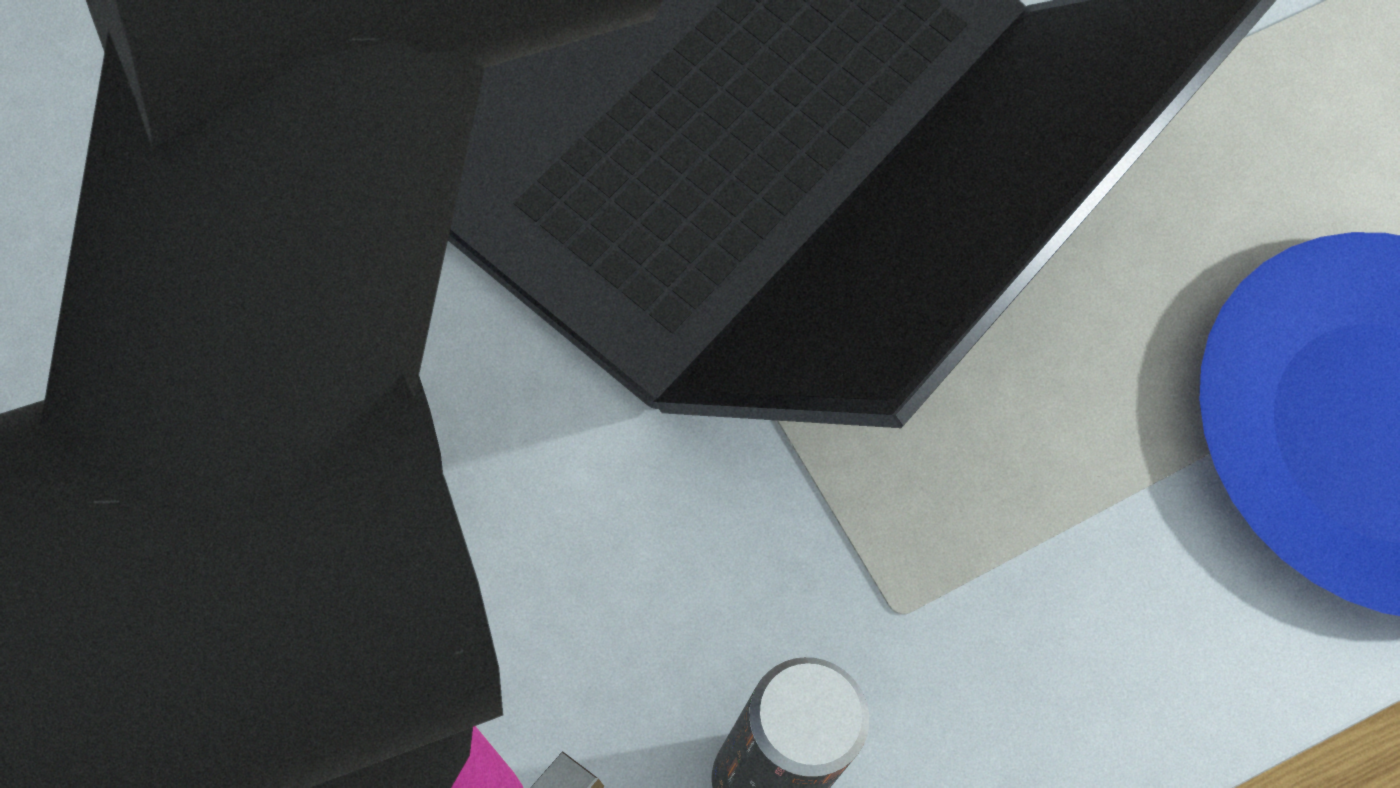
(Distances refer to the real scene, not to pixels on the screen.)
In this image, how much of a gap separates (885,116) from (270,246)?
0.828m

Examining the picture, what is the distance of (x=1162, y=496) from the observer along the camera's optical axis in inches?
45.71

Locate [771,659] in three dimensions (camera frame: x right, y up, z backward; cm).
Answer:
(3.6, -13.3, -109.9)

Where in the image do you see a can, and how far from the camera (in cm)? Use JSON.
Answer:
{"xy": [795, 729], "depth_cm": 94.8}

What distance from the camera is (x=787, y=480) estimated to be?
1137 millimetres

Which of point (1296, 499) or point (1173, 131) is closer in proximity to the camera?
point (1296, 499)

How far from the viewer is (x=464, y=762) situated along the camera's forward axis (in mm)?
511

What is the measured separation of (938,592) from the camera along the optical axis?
112.2cm

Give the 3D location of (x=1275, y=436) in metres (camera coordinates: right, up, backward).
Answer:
(0.309, -0.023, -1.176)

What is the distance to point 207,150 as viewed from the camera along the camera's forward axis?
1.359 feet

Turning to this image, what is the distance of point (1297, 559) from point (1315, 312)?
0.152 m

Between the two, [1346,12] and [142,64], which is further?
[1346,12]

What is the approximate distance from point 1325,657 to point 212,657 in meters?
0.828

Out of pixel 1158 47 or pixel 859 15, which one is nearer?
pixel 1158 47

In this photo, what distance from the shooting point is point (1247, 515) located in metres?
1.136

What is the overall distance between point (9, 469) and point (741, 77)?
81.5cm

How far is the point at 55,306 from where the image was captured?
1123mm

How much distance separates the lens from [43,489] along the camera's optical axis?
43.1 cm
